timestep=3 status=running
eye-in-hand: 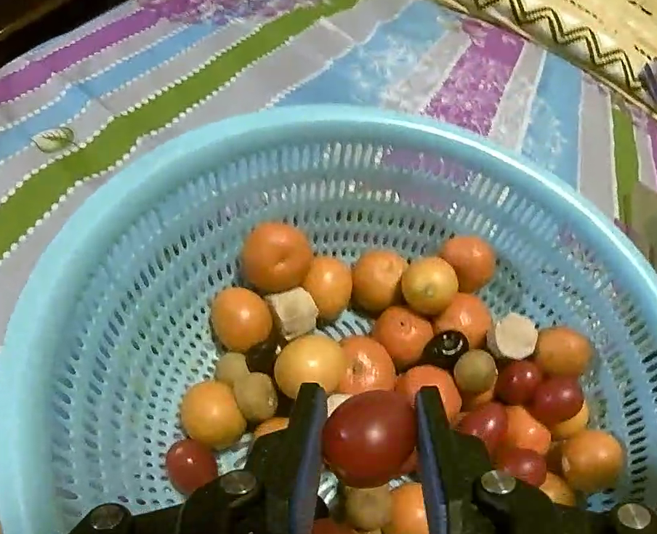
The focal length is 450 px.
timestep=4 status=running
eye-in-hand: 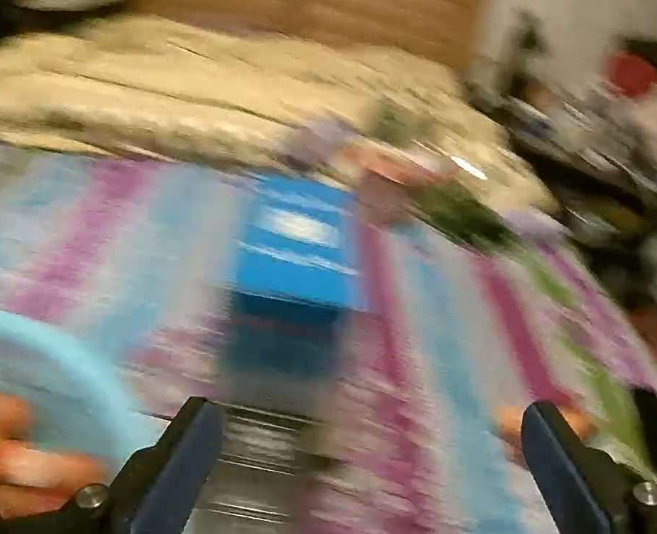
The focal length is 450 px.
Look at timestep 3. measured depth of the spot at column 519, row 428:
9.0 in.
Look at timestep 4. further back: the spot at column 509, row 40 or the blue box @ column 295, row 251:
The spot at column 509, row 40.
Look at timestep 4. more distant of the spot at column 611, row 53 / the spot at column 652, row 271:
The spot at column 611, row 53.
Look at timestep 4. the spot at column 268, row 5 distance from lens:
60.1 in.
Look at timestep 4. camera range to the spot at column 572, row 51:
65.3 in.
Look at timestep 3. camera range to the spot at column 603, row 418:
9.3 in.
